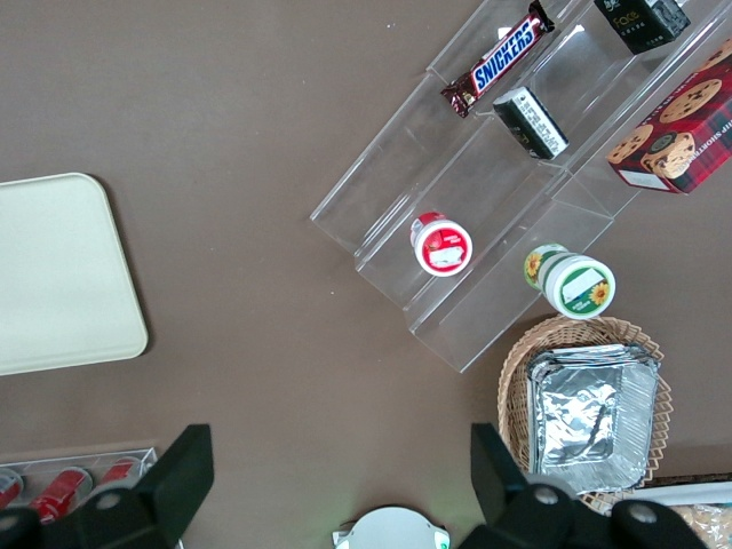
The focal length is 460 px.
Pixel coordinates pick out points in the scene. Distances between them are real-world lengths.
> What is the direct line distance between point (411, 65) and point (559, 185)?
roughly 0.229 m
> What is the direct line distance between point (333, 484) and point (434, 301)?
roughly 0.353 m
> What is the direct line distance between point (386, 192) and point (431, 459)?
roughly 0.419 m
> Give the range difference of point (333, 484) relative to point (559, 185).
roughly 0.170 m
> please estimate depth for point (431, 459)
roughly 0.708 m
